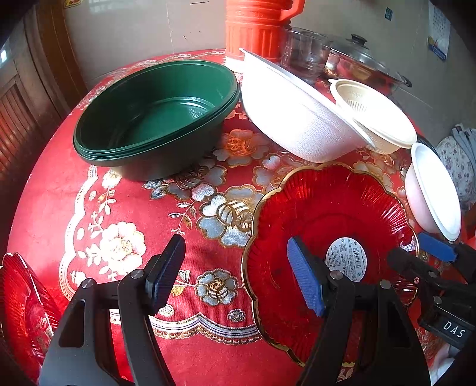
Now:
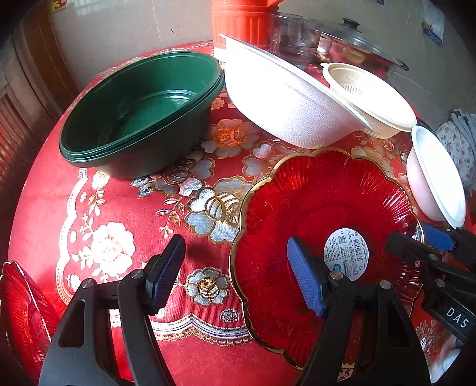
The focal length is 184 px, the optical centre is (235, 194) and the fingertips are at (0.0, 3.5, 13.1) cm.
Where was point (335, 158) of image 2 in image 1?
[339, 172]
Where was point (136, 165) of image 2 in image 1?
[149, 168]
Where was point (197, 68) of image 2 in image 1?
[212, 77]
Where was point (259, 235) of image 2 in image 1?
[268, 241]
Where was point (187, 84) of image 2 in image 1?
[201, 92]
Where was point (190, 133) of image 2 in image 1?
[204, 142]
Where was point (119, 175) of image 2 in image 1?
[131, 176]
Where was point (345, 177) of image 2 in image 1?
[347, 190]
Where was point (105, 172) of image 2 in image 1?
[117, 172]
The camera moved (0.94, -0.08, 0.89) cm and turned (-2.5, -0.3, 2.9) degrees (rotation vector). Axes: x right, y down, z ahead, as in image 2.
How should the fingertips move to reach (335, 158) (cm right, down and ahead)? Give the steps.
In image 1: (339, 172)
Lens distortion: too large to triangulate
Estimated depth: about 13.1 cm
Right of the camera: about 8.1 cm
Down from the camera: about -2.9 cm
From the fingertips = (right, down, depth) - fingertips = (8.1, -2.9, 13.1) - (0.0, 3.5, 13.1) = (8.1, -6.4, 0.0) cm
Is that point where the fingertips would close? no
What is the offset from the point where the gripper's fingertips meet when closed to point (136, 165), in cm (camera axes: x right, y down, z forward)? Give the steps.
In image 1: (149, 168)
Lens distortion: too large to triangulate
Estimated depth: about 12.2 cm
Right of the camera: about -7.5 cm
Down from the camera: about -2.2 cm
From the fingertips = (right, down, depth) - fingertips = (-7.5, -2.2, 12.2) - (0.0, 3.5, 13.1) = (-7.5, -5.7, -0.9) cm
Is that point where the fingertips would close? no
